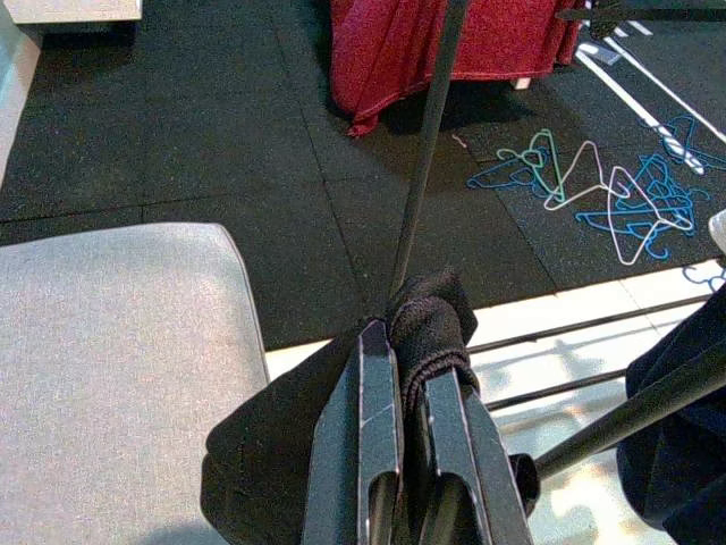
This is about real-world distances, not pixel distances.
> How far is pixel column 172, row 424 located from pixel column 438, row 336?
I get 444 mm.
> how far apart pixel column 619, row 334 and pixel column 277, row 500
Approximately 1105 mm.
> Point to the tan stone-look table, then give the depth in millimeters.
I can't spot any tan stone-look table.
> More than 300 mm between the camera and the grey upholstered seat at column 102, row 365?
Yes
